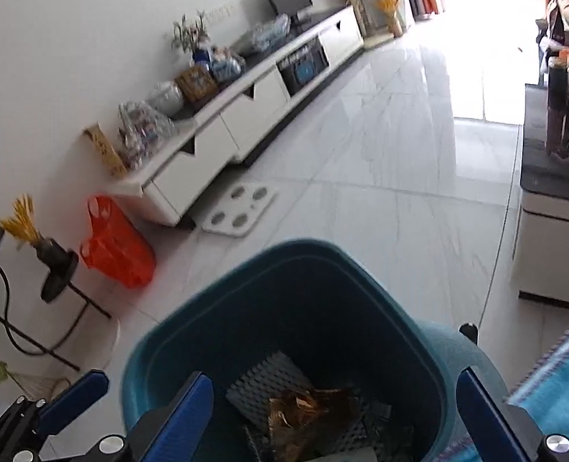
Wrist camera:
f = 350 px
Query: Pick the nearer of the wrapper @ [307, 415] and point [299, 63]. Not visible? Then just say unknown.
Result: the wrapper @ [307, 415]
Query: What's the camera depth reading for point [382, 210]?
Result: about 1.21 metres
Query: Less than 1.2 metres from the camera: is that where the white TV cabinet @ [240, 119] is? Answer yes or no. Not visible? Then just say unknown.
Result: no
Query: What is the depth value of the bin @ [285, 276]? Not visible? Then just say unknown.
Result: about 0.27 metres
Query: Locate the orange plastic bag with one point. Not visible? Then just say unknown.
Result: [119, 249]
